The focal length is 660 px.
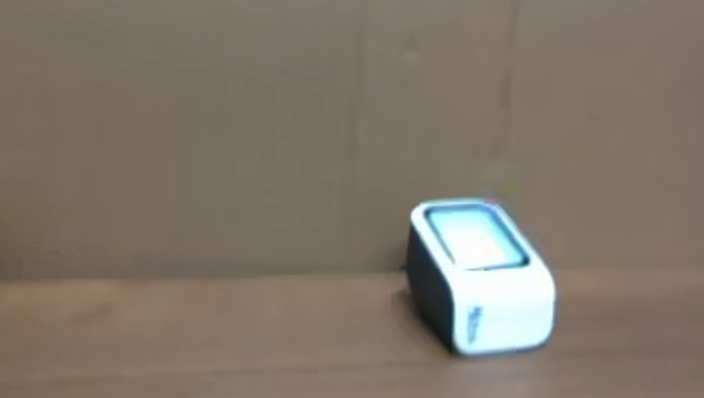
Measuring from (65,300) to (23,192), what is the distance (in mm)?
108

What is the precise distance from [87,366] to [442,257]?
0.291 m

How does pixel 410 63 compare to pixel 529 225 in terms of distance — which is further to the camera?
pixel 529 225

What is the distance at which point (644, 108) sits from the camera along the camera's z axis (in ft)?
2.275

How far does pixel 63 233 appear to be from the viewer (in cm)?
59.6

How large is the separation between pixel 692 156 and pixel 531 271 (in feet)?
0.941

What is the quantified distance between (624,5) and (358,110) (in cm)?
26.8

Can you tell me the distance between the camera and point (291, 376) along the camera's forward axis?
0.486 meters

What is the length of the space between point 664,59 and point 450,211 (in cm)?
27.3

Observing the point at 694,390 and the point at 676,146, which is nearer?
the point at 694,390

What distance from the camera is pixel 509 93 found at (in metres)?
0.656

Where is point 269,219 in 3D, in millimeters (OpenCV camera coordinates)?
(-83, 20, 639)

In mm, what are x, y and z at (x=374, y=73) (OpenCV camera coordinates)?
(18, -116, 620)

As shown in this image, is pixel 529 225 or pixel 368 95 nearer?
pixel 368 95

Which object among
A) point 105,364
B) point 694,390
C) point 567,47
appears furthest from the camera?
point 567,47

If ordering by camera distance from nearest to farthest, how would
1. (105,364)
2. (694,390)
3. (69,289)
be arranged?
(105,364), (694,390), (69,289)

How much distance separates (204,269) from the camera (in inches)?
25.13

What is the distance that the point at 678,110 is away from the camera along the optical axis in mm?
703

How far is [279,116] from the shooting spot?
611mm

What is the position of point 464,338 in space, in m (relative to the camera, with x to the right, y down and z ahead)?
(0.086, 0.109, 0.526)

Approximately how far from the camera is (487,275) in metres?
0.533

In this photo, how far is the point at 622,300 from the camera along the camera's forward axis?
65.7 centimetres

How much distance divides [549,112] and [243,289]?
1.129 feet
